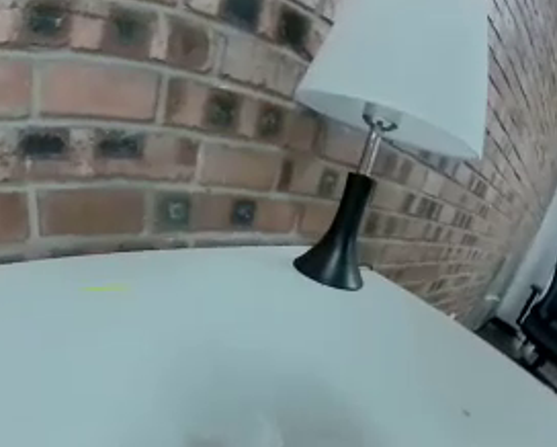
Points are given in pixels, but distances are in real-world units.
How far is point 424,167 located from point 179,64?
58.1 centimetres

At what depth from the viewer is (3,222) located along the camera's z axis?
236 mm

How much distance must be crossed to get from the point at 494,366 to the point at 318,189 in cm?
34.6

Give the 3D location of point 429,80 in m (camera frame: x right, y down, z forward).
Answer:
(0.135, -0.134, 0.286)

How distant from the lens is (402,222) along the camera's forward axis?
2.428ft

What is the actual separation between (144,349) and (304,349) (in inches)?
4.97

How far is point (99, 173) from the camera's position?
0.963ft

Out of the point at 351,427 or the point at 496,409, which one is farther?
the point at 496,409

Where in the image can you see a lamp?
(398, 56)

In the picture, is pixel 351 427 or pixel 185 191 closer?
pixel 351 427

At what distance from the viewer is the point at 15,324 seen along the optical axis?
165 mm

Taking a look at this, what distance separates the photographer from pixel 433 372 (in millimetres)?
256

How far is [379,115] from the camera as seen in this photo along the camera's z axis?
371 millimetres

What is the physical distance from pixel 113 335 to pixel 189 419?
0.090m

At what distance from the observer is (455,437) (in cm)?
17.8

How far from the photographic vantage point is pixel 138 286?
0.262 metres

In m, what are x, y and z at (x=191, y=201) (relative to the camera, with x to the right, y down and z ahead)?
(-0.103, -0.029, 0.375)

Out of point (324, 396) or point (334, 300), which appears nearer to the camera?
point (324, 396)
